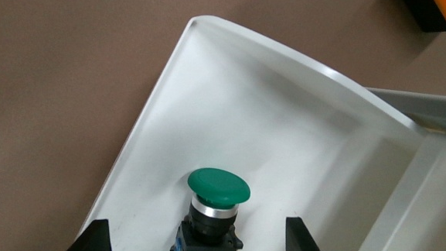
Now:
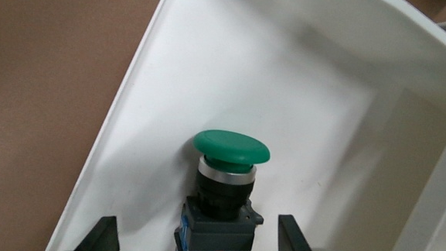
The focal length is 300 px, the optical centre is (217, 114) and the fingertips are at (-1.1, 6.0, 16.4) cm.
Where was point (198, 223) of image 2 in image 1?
[189, 247]
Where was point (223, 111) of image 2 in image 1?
[216, 151]
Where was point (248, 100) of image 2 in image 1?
[238, 143]
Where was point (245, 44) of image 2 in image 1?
[238, 99]
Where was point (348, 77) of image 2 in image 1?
[324, 123]
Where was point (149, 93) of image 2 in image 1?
[155, 137]
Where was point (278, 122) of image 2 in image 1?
[263, 161]
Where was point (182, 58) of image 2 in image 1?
[183, 109]
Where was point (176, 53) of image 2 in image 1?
[178, 105]
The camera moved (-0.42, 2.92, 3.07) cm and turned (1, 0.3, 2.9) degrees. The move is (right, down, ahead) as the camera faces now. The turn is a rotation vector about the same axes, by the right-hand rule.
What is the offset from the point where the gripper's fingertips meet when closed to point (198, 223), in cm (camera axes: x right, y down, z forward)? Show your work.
Same point in image 1: (189, 247)
Lens distortion: small
Corrected for the turn = (189, 247) rotated by (-1, -0.3, -2.9) degrees = (194, 255)
Disparity in y = 255 − 223 = 32 px
Pixels from centre = 255 − 114 = 141 px
Depth = (focal length × move down − pixels from centre × move ahead) ÷ disparity = (300 × 2.92 − 141 × 3.07) ÷ 32 = (876 − 432.87) ÷ 32 = 443.13 ÷ 32 = 13.8 cm
Right of the camera = (x − centre x) × depth ÷ focal length = (198 − 217) × 13.8 ÷ 300 = -0.9 cm
Down from the camera = (y − centre y) × depth ÷ focal length = (223 − 114) × 13.8 ÷ 300 = 5.0 cm
From the fingertips = (right, down, depth) − fingertips = (-0.9, 5.0, 13.8) − (-1.1, 6.0, 16.4) = (0.2, -1.0, -2.6) cm
Would closing now pinch that exact spot? maybe
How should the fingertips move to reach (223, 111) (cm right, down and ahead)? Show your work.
Same point in image 1: (216, 151)
Lens distortion: small
Corrected for the turn = (216, 151) rotated by (-1, -0.3, -2.9) degrees = (216, 156)
Disparity in y = 156 − 111 = 45 px
Pixels from centre = 156 − 114 = 42 px
Depth = (focal length × move down − pixels from centre × move ahead) ÷ disparity = (300 × 2.92 − 42 × 3.07) ÷ 45 = (876 − 128.94) ÷ 45 = 747.06 ÷ 45 = 16.6 cm
Right of the camera = (x − centre x) × depth ÷ focal length = (223 − 217) × 16.6 ÷ 300 = 0.3 cm
Down from the camera = (y − centre y) × depth ÷ focal length = (111 − 114) × 16.6 ÷ 300 = -0.2 cm
From the fingertips = (right, down, depth) − fingertips = (0.3, -0.2, 16.6) − (-1.1, 6.0, 16.4) = (1.4, -6.2, 0.2) cm
Would closing now pinch that exact spot? no
